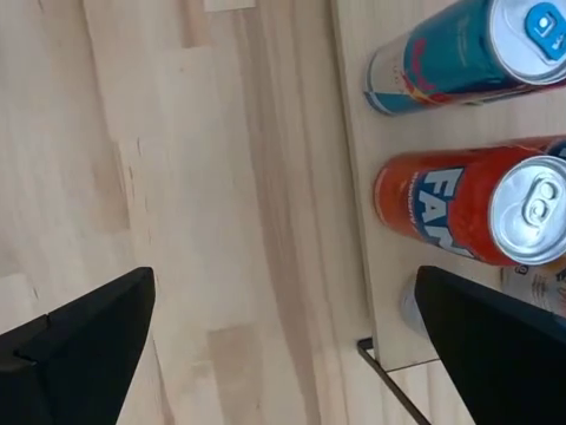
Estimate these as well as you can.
Swiping the blue can at (497, 46) away from the gripper: left or right, from the camera's view?
[A] right [B] left
Answer: A
If a grasp were aimed at the exact centre of this view, on which side of the gripper would the blue can at (497, 46) be, left or right?
[A] left [B] right
Answer: B
Is nudging the orange can at (488, 202) to the left in the camera frame the way to close the gap between it and the gripper?
[A] no [B] yes
Answer: B
If a vertical line through the gripper splits the frame and I delete the piece lacking the orange can at (488, 202), is it the right or left piece that gets deleted?
[A] left [B] right
Answer: A
